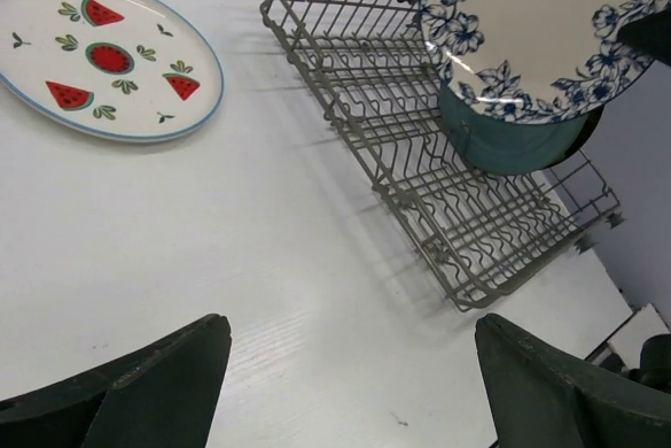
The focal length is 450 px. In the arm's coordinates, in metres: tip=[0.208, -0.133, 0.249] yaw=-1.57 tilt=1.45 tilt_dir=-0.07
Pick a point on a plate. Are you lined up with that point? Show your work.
Plate: at (106, 60)
Going straight down, the gripper lands at: (196, 440)
Gap right in the image ≈ -0.151 m
Gap up in the image ≈ 0.332 m
Image right, in the arm's axes = (cos(yaw), sin(yaw)) = (cos(-1.57), sin(-1.57)) = (0.001, -1.000)
Image up, in the arm's axes = (-sin(yaw), cos(yaw)) = (1.000, 0.001)
Move = gap right × image right + gap up × image up = -0.151 × (0.001, -1.000) + 0.332 × (1.000, 0.001) = (0.332, 0.151) m
New position = tip + move = (0.208, -0.133) + (0.332, 0.151) = (0.540, 0.018) m
Distance to move = √(0.332² + 0.151²) = 0.365 m
Lined up (within 0.02 m)? 0.365 ≥ 0.02, so no
